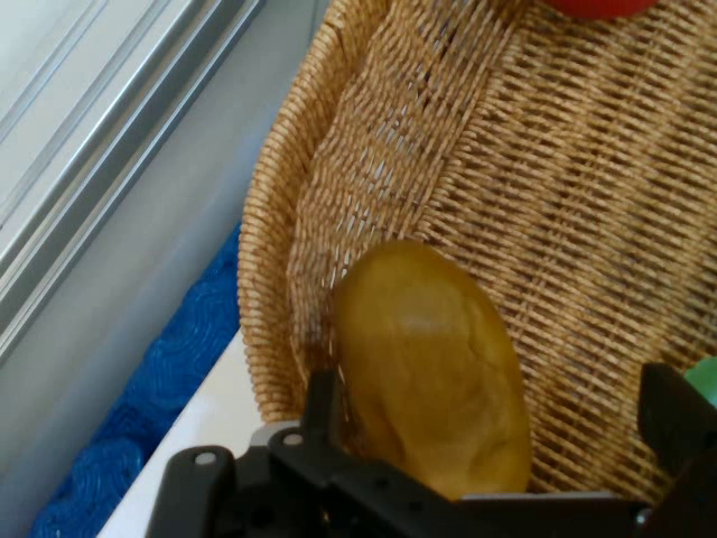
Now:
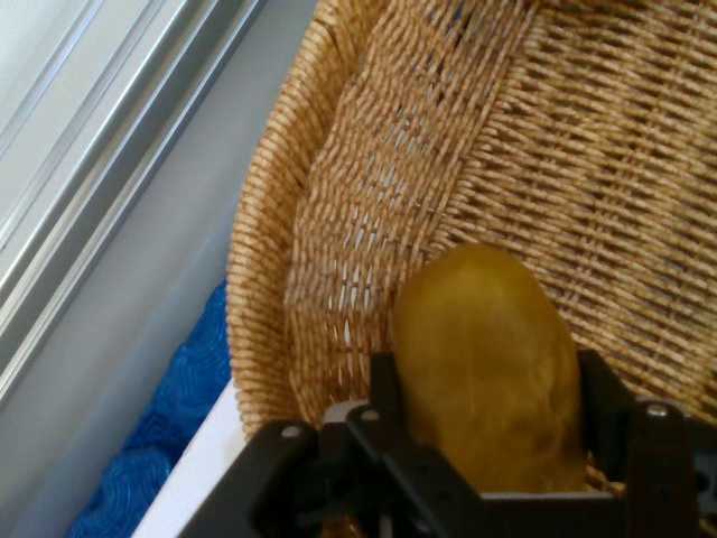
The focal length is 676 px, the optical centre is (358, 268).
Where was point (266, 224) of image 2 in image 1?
[275, 200]
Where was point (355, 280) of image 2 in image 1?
[346, 262]
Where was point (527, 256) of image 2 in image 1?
[500, 245]
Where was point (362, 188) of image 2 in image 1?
[355, 179]
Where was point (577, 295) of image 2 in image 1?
[544, 281]
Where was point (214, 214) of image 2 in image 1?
[193, 214]
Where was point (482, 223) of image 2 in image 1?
[461, 216]
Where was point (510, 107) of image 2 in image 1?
[488, 113]
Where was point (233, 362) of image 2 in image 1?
[243, 320]
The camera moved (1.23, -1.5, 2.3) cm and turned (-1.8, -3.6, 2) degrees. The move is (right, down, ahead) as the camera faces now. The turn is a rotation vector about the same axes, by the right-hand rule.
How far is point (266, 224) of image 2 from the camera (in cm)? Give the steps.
Match in image 1: (275, 200)
Lens distortion: small
Corrected for the turn = (275, 200) rotated by (1.8, 3.6, -2) degrees = (315, 181)
Shift in x = 315 - 266 = 49 px
Pixels from centre = 315 - 358 = -43 px
Depth = (focal length · move right - pixels from centre · move ahead) / shift = (676 · 1.23 - (-43) · 2.3) / 49 = (831.48 - (-98.9)) / 49 = 930.38 / 49 = 19.0 cm
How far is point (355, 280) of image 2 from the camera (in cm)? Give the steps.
Match in image 1: (346, 262)
Lens distortion: small
Corrected for the turn = (346, 262) rotated by (1.8, 3.6, -2) degrees = (388, 240)
Shift in y = 240 - 280 = -40 px
Pixels from centre = 240 - 268 = -28 px
Depth = (focal length · move down - pixels from centre · move ahead) / shift = (676 · (-1.5) - (-28) · 2.3) / (-40) = (-1014 - (-64.4)) / (-40) = -949.6 / (-40) = 23.7 cm
